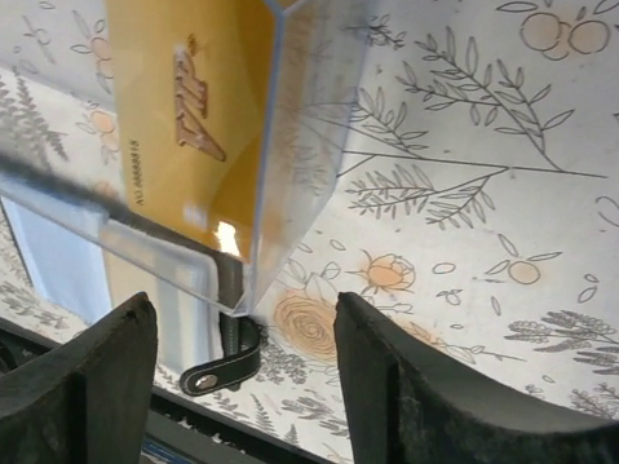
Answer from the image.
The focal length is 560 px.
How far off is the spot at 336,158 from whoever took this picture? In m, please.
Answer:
It's 0.187 meters away.
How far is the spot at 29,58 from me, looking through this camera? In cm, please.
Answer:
22.7 centimeters.
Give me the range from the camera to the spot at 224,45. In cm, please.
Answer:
I'd say 12.6 centimeters.
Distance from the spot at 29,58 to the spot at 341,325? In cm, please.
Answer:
Around 17.9 centimeters.
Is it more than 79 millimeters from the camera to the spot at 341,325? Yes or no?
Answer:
Yes.
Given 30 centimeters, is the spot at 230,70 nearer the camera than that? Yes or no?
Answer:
Yes.
